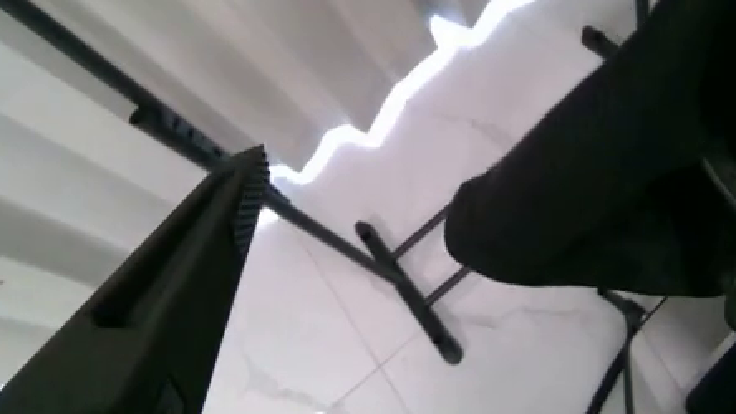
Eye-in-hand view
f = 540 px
Relative to the camera, pixel (473, 110) sits at a depth of 129.6 cm.
A string stretched from pixel (471, 345) to pixel (411, 305) would measure 14.7 cm.
In camera coordinates, pixel (403, 373) has a depth of 112.3 cm.
Pixel (716, 370) lies at roughly 68.1 cm from the camera.
The camera is separated from pixel (471, 345) by 108.9 cm.
The depth at pixel (567, 62) is 124.4 cm.
The distance from the camera to pixel (411, 305) is 114.2 cm.
From pixel (403, 373) to pixel (716, 370) it is 60.1 cm.
